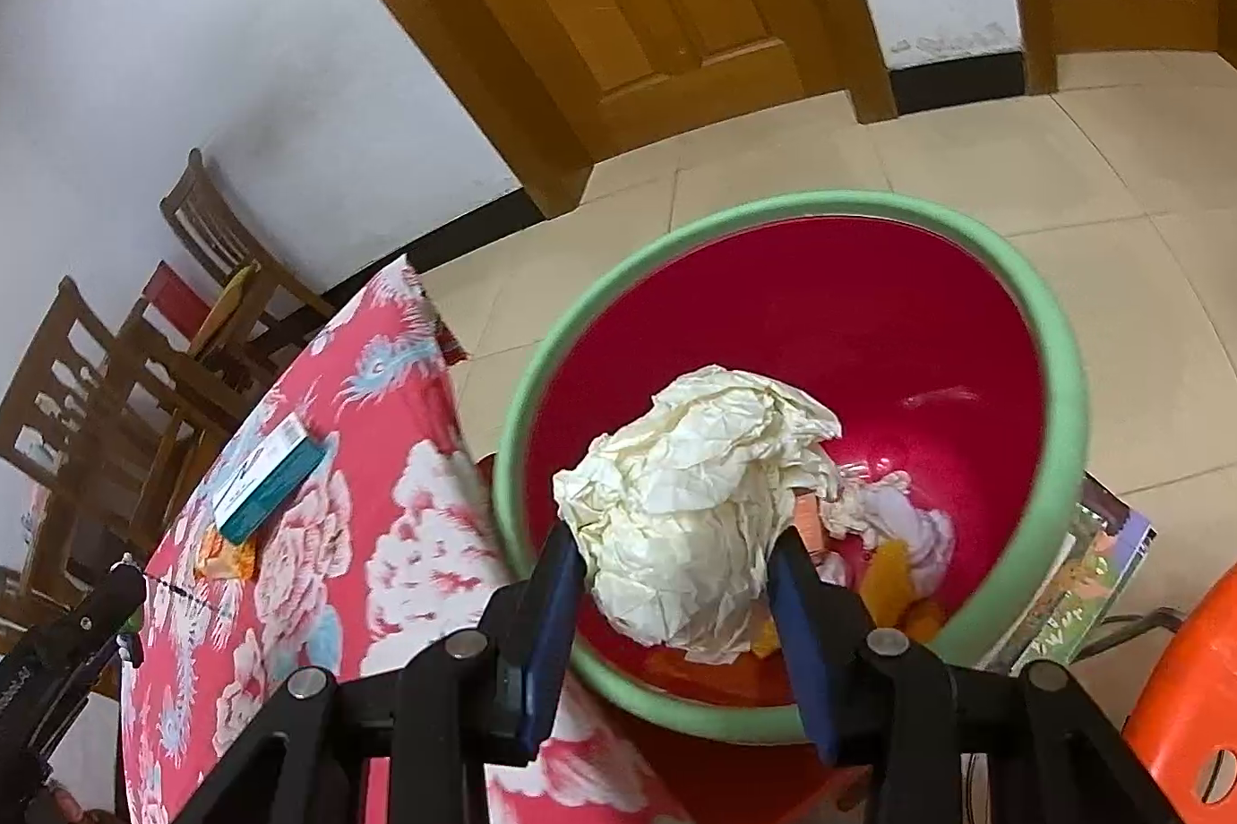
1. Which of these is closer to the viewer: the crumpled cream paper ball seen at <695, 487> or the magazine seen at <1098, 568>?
crumpled cream paper ball
